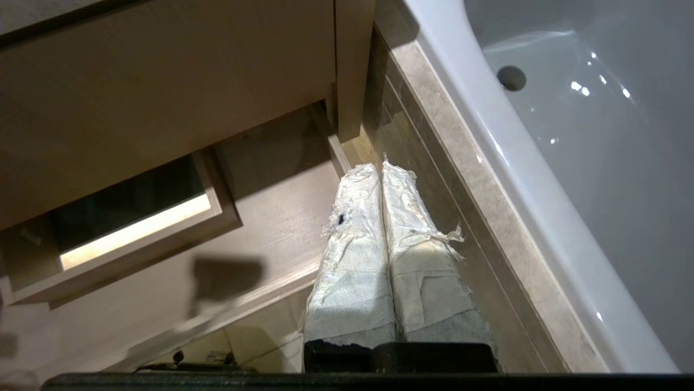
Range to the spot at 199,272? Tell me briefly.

It's 76.6 cm away.

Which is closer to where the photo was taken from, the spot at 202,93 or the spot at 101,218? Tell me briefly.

Should be the spot at 202,93.

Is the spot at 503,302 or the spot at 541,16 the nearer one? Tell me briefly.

I'd say the spot at 503,302.

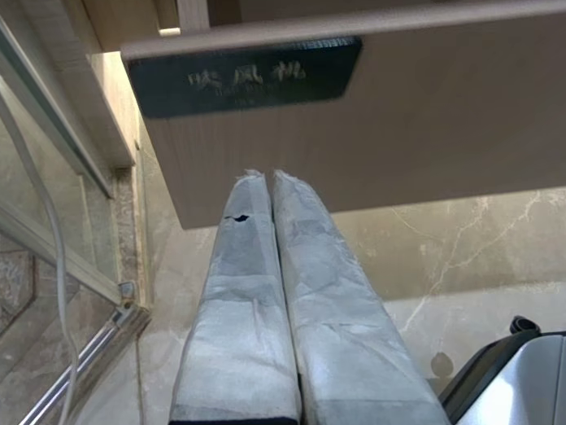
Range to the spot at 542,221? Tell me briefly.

It's 70.9 cm away.

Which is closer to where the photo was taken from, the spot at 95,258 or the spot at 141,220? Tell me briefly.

Should be the spot at 95,258.

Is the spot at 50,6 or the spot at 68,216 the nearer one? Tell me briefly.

I'd say the spot at 50,6.

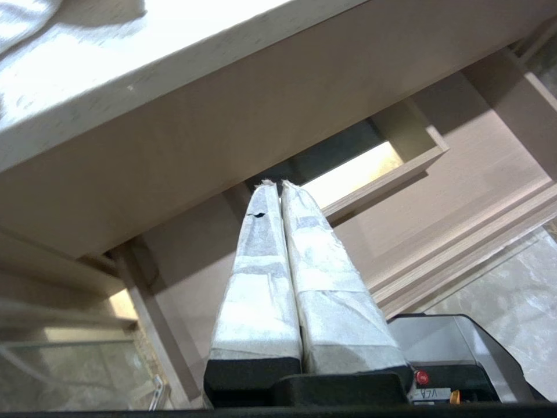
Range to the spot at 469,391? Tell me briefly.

It's 76.7 cm away.

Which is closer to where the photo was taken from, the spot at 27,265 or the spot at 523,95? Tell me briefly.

Should be the spot at 27,265.

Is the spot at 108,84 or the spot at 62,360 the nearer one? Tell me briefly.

I'd say the spot at 108,84.

